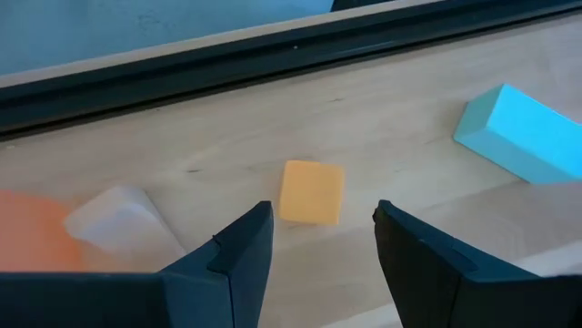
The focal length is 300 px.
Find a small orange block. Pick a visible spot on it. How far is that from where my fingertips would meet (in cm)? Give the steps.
Where the fingertips would meet: at (320, 218), depth ~ 11.0 cm
Small orange block: at (310, 190), depth ~ 14.8 cm
Ahead = object depth - fingertip depth = 14.8 - 11.0 = 3.8 cm
Right of the fingertips ~ -0.2 cm
Down from the fingertips ~ -0.7 cm
Total distance = sqrt(ahead**2 + right**2 + down**2) = sqrt(3.8**2 + (-0.2)**2 + (-0.7)**2) = 3.9 cm
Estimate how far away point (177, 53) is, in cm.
16.6
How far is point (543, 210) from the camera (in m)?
0.191
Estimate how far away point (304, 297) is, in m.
0.170
